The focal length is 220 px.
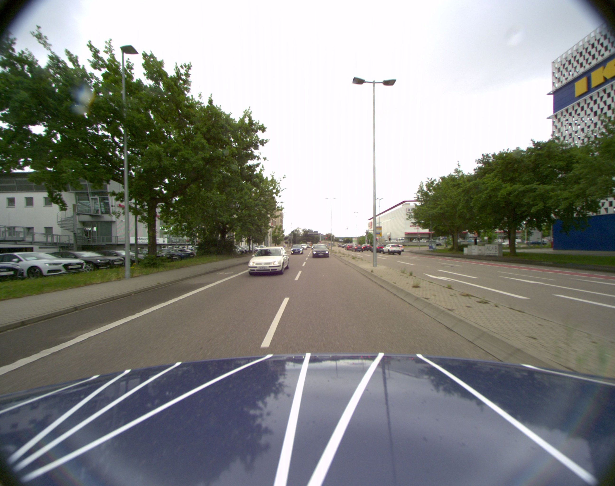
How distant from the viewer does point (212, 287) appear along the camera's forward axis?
8677mm

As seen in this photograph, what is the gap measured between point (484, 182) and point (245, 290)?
30.1m

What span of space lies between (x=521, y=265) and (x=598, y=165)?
27.3 feet

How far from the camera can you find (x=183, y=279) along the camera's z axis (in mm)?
10312

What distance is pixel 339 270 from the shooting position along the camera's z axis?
12684mm

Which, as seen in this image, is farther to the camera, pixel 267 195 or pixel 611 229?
pixel 611 229

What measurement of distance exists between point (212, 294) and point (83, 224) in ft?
122

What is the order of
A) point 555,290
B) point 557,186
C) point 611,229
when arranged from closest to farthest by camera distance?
1. point 555,290
2. point 557,186
3. point 611,229

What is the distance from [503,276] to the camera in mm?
11428

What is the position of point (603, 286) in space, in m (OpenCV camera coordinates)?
(12.34, 1.72, 9.03)

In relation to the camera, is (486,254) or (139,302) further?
(486,254)

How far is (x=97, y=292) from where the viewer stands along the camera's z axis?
24.8 ft

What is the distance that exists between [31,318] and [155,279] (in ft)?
17.1

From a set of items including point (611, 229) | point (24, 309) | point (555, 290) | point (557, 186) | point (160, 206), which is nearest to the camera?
point (24, 309)

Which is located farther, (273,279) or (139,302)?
(273,279)

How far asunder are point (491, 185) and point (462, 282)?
19387 millimetres

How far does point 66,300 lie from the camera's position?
6529 millimetres

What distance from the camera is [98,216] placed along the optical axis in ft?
98.2

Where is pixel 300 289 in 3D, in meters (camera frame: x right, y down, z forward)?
(-0.31, 1.61, 7.91)

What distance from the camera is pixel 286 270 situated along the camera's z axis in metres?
13.5

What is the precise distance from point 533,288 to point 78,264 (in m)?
20.7

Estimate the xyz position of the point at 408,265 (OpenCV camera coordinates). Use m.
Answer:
(7.28, 1.49, 15.81)

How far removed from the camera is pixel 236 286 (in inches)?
351
